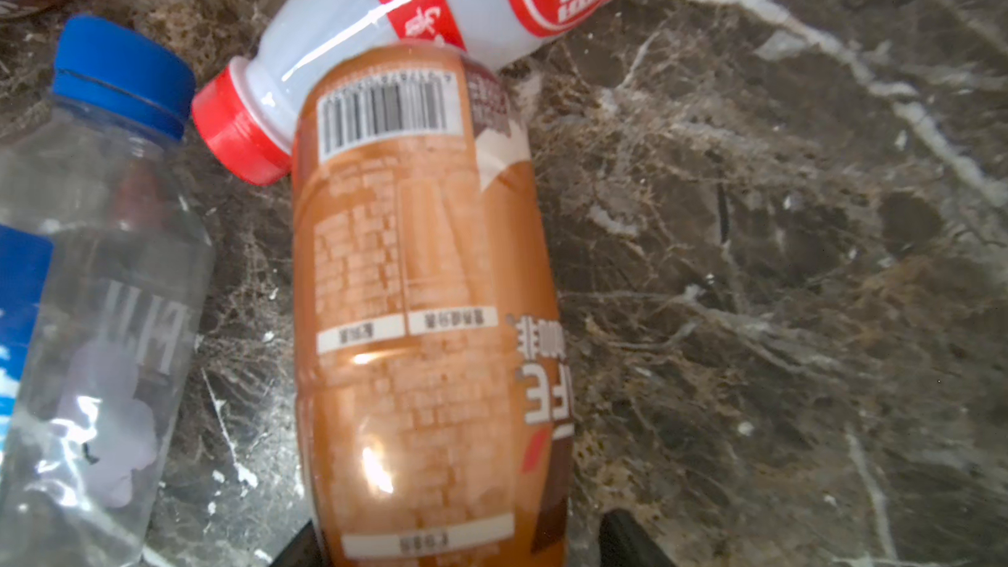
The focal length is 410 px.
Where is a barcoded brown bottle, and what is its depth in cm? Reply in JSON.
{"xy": [435, 390], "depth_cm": 6.6}
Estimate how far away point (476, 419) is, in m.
0.066
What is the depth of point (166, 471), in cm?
14.8
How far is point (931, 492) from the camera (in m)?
0.114
